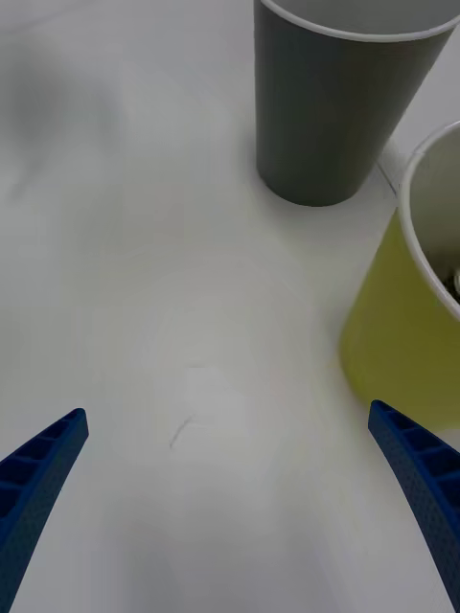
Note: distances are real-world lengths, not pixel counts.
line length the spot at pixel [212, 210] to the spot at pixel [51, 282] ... 22.0 centimetres
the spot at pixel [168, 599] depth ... 31.2 centimetres
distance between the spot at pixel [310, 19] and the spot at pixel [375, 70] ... 17.4 centimetres
